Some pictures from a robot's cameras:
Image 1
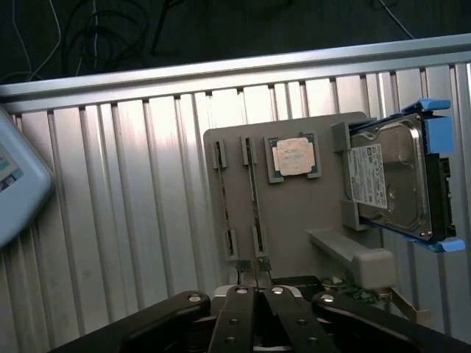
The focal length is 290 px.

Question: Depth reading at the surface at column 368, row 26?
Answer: approximately 112.1 centimetres

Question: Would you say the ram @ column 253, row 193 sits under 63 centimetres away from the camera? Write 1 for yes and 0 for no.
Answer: 1

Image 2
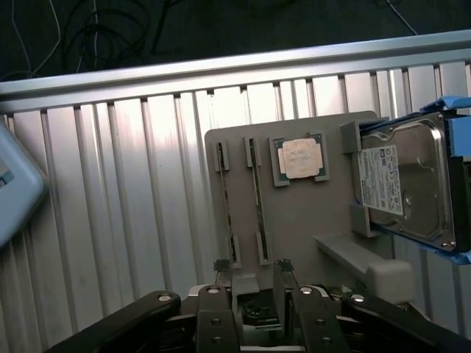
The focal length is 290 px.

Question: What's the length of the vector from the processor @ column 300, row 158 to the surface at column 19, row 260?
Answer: approximately 33.4 centimetres

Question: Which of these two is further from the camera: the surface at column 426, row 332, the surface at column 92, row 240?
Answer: the surface at column 92, row 240

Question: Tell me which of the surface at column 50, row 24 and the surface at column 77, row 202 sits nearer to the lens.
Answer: the surface at column 77, row 202

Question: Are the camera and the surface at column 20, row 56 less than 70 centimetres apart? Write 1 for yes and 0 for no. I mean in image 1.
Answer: 0

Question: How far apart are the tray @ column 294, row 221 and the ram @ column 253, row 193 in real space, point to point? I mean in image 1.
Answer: approximately 5.9 centimetres

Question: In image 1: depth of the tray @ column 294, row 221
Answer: approximately 34.2 centimetres

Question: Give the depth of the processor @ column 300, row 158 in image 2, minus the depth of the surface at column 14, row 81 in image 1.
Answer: -80.7 centimetres

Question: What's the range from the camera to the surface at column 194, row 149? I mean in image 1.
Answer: approximately 34.4 centimetres

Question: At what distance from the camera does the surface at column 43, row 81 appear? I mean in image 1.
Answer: approximately 33.7 centimetres

